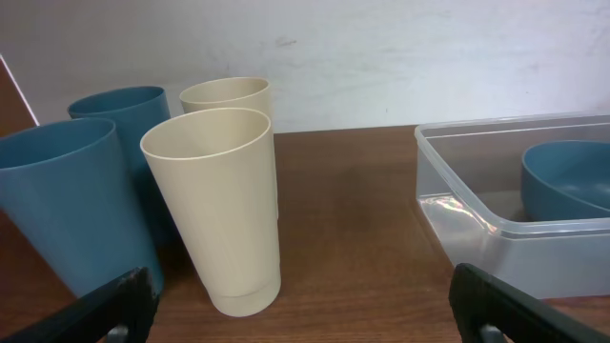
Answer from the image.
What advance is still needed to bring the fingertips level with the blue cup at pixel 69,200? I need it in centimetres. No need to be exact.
Roughly 11 cm
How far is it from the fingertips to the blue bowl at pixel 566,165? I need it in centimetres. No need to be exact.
Roughly 41 cm
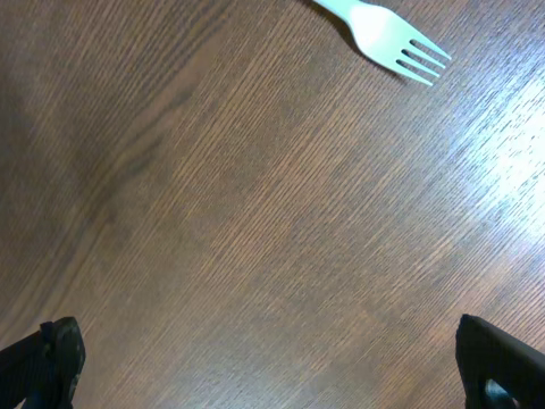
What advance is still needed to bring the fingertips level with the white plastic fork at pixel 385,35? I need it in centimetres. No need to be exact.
Roughly 15 cm
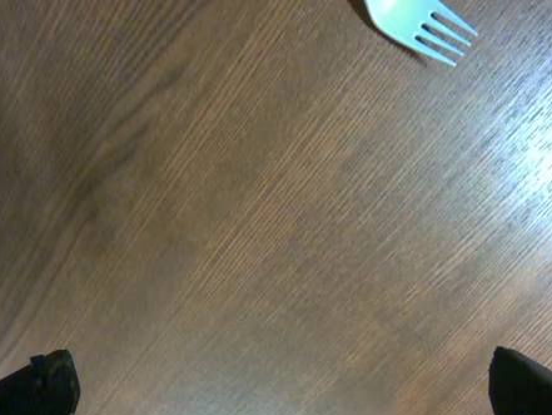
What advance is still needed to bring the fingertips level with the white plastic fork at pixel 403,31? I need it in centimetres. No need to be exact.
Roughly 15 cm
